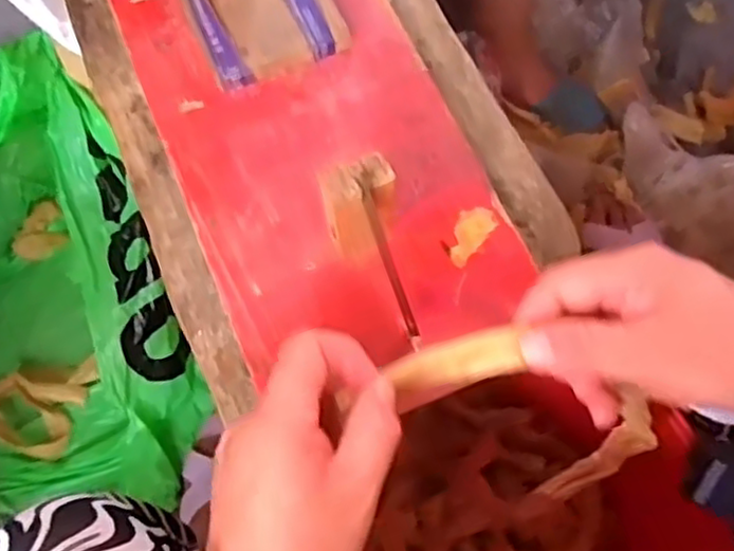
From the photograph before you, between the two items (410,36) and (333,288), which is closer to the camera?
(333,288)

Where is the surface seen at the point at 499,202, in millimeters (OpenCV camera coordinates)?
(78, -44, 427)

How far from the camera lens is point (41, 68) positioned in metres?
0.736

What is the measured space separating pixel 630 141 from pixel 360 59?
0.525m

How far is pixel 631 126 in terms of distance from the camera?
86.6 centimetres

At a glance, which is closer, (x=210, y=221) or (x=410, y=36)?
(x=210, y=221)

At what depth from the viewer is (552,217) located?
43.1 centimetres

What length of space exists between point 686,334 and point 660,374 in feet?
0.066

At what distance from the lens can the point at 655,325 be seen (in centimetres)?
30.3

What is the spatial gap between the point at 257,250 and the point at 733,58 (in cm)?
84.1

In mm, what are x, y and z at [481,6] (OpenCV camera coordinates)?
(129, -303, 805)

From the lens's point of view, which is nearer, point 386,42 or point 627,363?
point 627,363

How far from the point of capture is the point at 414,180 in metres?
0.422

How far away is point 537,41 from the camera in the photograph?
86.4cm

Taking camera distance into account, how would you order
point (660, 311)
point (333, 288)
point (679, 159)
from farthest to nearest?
point (679, 159) → point (333, 288) → point (660, 311)

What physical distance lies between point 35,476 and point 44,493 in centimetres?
2.5

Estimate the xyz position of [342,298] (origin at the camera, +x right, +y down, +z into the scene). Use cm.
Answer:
(-1.4, 1.2, 40.3)

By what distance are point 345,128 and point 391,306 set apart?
11.5cm

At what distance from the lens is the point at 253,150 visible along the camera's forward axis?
432 mm

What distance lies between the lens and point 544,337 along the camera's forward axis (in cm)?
31.8

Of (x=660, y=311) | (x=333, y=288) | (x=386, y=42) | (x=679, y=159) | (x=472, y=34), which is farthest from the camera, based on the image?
(x=679, y=159)

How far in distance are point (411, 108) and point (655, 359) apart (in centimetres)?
21.1

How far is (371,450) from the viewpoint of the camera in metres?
0.293
